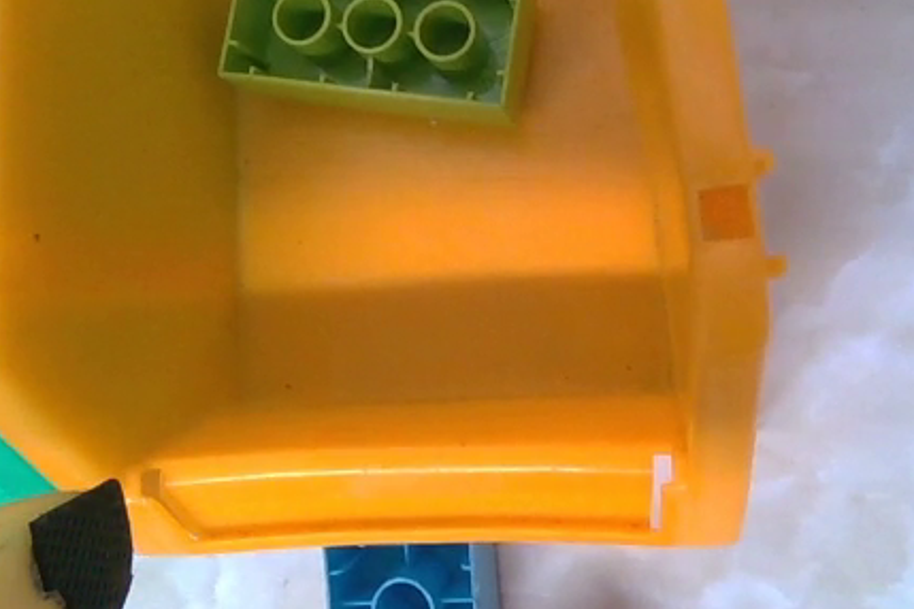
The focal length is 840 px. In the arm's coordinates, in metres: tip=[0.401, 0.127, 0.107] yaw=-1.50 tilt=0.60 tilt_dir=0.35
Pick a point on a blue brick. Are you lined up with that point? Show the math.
Blue brick: at (412, 607)
Going straight down, the gripper lands at: (579, 459)
Gap right in the image: about -0.038 m
Gap up in the image: about -0.034 m
Image right, in the arm's axes = (cos(yaw), sin(yaw)) = (cos(-1.50), sin(-1.50)) = (0.071, -0.997)
Image up, in the arm's axes = (-sin(yaw), cos(yaw)) = (0.997, 0.071)
Move = gap right * image right + gap up * image up = -0.038 * (0.071, -0.997) + (-0.034) * (0.997, 0.071) = (-0.037, 0.035) m
New position = tip + move = (0.401, 0.127) + (-0.037, 0.035) = (0.364, 0.162) m
Length of the move = sqrt((-0.037)^2 + 0.035^2) = 0.051 m
Lined up (within 0.02 m)? 0.051 >= 0.02, so no
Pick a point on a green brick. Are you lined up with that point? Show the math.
Green brick: at (339, 26)
Going straight down, the gripper lands at: (579, 459)
Gap right in the image: about -0.053 m
Gap up in the image: about 0.088 m
Image right, in the arm's axes = (cos(yaw), sin(yaw)) = (cos(-1.50), sin(-1.50)) = (0.071, -0.997)
Image up, in the arm's axes = (-sin(yaw), cos(yaw)) = (0.997, 0.071)
Move = gap right * image right + gap up * image up = -0.053 * (0.071, -0.997) + 0.088 * (0.997, 0.071) = (0.084, 0.059) m
New position = tip + move = (0.401, 0.127) + (0.084, 0.059) = (0.485, 0.186) m
Length of the move = sqrt(0.084^2 + 0.059^2) = 0.103 m
Lined up (within 0.02 m)? 0.103 >= 0.02, so no
